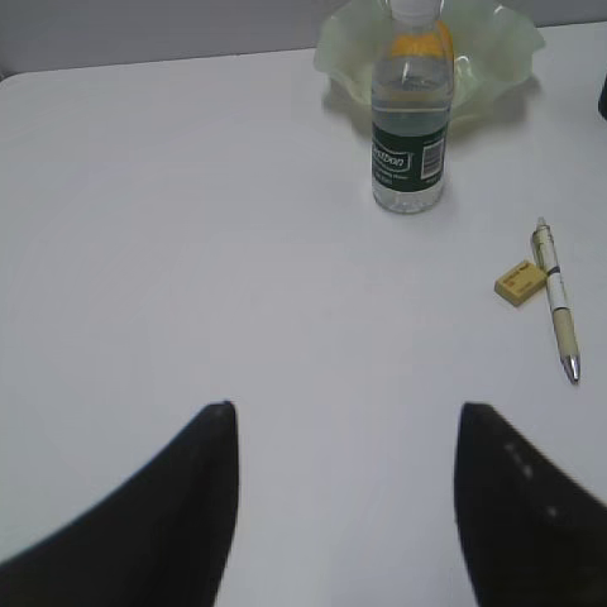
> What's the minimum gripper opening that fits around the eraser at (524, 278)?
2.2 centimeters.
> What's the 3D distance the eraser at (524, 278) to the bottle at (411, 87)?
15.6 centimeters.
